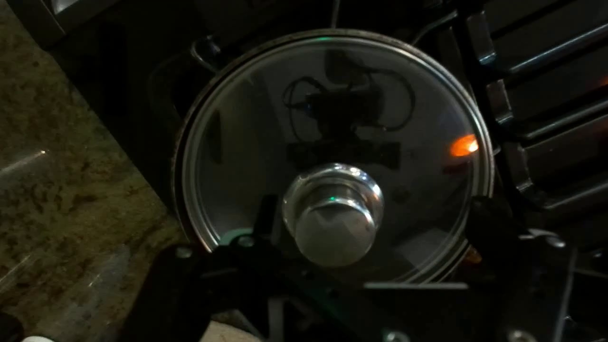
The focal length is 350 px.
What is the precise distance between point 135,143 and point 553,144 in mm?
350

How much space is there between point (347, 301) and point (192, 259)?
50 millimetres

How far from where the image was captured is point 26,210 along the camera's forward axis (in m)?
0.348

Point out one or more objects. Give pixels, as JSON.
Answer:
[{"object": "knob", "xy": [335, 233]}]

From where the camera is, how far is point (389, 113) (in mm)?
190

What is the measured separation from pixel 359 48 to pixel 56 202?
33.3cm

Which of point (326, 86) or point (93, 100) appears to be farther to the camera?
point (93, 100)

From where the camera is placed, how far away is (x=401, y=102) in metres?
0.188

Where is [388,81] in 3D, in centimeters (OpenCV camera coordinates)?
(4.3, -4.8, 18.4)

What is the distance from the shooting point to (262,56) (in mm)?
181

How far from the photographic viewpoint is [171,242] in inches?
14.19

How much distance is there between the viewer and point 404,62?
0.180 meters

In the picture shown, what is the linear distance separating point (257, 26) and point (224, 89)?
0.086 metres

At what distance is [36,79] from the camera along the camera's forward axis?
0.970 feet

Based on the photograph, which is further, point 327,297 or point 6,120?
point 6,120

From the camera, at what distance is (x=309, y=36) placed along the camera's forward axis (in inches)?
7.03

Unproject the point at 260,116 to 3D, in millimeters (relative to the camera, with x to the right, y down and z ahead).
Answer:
(-26, -31, 194)

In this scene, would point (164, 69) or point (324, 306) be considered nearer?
point (324, 306)
